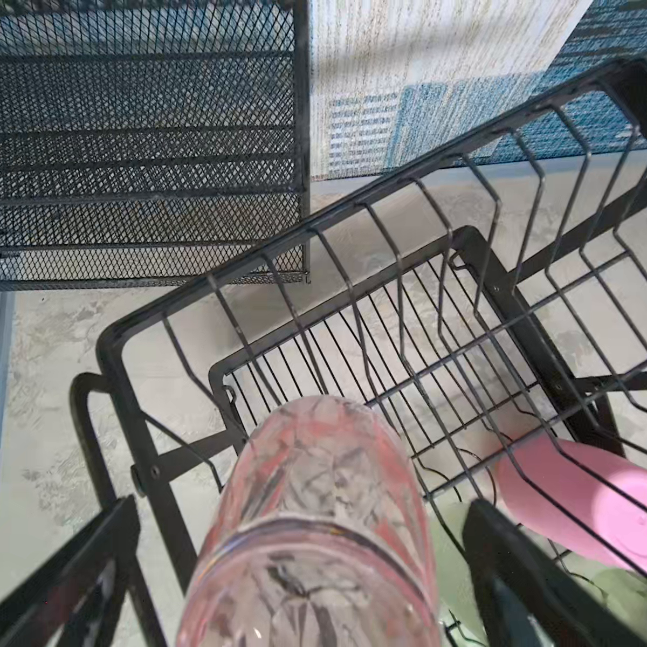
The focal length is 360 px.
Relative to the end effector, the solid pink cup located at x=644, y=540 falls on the right.
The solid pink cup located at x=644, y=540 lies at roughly 23 cm from the camera.
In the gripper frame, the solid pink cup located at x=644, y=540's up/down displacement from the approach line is 13 cm down.
